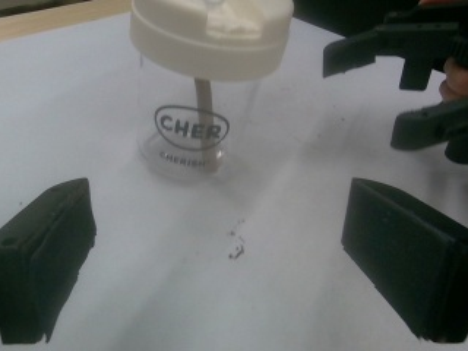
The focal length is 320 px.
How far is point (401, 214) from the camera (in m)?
0.07
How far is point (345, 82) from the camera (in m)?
0.37
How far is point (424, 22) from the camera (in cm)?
22.1
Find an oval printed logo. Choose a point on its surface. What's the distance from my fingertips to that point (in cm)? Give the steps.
Where the fingertips would meet: at (214, 196), depth ≈ 11.4 cm
Oval printed logo: at (192, 127), depth ≈ 17.9 cm
Ahead = object depth − fingertip depth = 17.9 − 11.4 = 6.5 cm
Right of the fingertips ≈ -0.7 cm
Down from the fingertips ≈ -3.4 cm
Total distance = √(ahead² + right² + down²) = √(6.5² + (-0.7)² + (-3.4)²) = 7.4 cm
